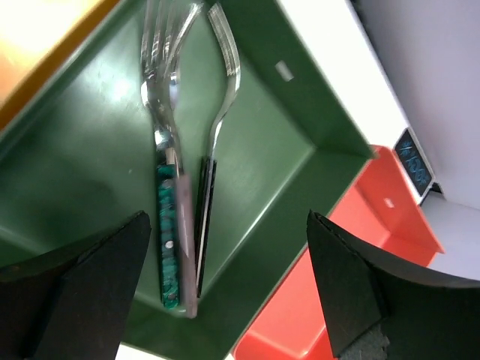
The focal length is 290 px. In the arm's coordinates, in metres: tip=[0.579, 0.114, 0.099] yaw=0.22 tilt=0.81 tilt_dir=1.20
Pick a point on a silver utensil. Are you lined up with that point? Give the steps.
Silver utensil: pixel (217, 18)
Where the gripper would land if lowered vertically: (181, 187)
Gap right in the picture ≈ 0.026 m
Gap up in the picture ≈ 0.112 m
Picture right, in the arm's axes = (cos(yaw), sin(yaw)) = (cos(0.22), sin(0.22)) = (0.976, 0.218)
Picture up, in the arm's axes = (-sin(yaw), cos(yaw)) = (-0.218, 0.976)
Move = gap right × picture right + gap up × picture up = 0.026 × (0.976, 0.218) + 0.112 × (-0.218, 0.976) = (0.001, 0.115) m
Target = tip + move = (0.579, 0.114) + (0.001, 0.115) = (0.580, 0.229) m
Distance to move = √(0.001² + 0.115²) = 0.115 m
Lined up (within 0.02 m)? 0.115 ≥ 0.02, so no
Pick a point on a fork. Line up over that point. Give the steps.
Fork: pixel (162, 44)
Where the gripper would land if lowered vertically: (181, 187)
Gap right in the picture ≈ -0.010 m
Gap up in the picture ≈ 0.093 m
Picture right, in the arm's axes = (cos(yaw), sin(yaw)) = (cos(0.22), sin(0.22)) = (0.976, 0.218)
Picture up, in the arm's axes = (-sin(yaw), cos(yaw)) = (-0.218, 0.976)
Move = gap right × picture right + gap up × picture up = -0.010 × (0.976, 0.218) + 0.093 × (-0.218, 0.976) = (-0.030, 0.089) m
Target = tip + move = (0.579, 0.114) + (-0.030, 0.089) = (0.549, 0.203) m
Distance to move = √((-0.030)² + 0.089²) = 0.094 m
Lined up before moving (within 0.02 m)? 0.094 ≥ 0.02, so no
